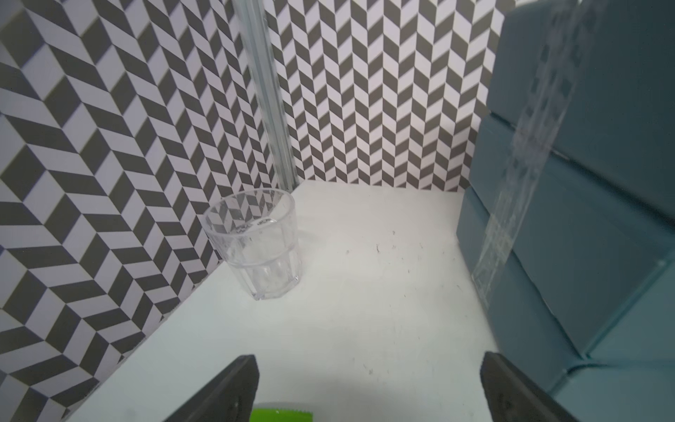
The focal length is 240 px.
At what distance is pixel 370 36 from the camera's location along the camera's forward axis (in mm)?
369

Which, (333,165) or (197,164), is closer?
(197,164)

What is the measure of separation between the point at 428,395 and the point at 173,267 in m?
0.311

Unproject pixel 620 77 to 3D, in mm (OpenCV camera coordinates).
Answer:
(121, -61, 106)

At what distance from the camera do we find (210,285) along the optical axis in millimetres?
286

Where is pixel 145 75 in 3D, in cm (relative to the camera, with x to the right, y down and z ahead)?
(-21.9, -14.5, 25.1)

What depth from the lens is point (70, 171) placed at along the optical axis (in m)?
0.201

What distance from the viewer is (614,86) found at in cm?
10.9

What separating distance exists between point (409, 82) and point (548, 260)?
338 mm

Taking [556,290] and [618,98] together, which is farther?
[556,290]

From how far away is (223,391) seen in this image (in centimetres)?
7.2

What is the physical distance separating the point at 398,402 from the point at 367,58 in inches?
16.89

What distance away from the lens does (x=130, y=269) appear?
250 mm

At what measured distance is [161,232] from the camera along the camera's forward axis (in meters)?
0.279

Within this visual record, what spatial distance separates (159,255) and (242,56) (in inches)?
12.14

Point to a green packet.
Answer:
[281, 414]

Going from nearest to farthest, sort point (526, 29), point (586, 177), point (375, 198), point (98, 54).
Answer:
point (586, 177), point (526, 29), point (98, 54), point (375, 198)

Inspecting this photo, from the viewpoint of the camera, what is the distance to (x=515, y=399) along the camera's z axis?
0.069 meters
